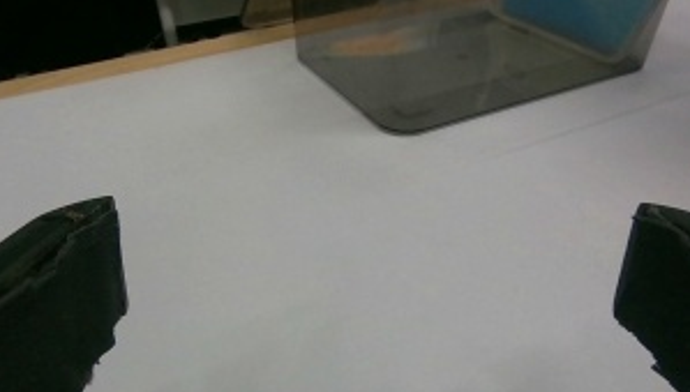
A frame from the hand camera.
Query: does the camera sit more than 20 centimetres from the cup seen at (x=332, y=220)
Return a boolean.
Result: Can't see any cup.
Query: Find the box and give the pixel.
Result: (x=411, y=72)
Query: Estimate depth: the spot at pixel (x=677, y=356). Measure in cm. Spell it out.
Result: Eight centimetres.
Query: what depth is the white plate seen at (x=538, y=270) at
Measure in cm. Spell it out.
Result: No white plate visible.
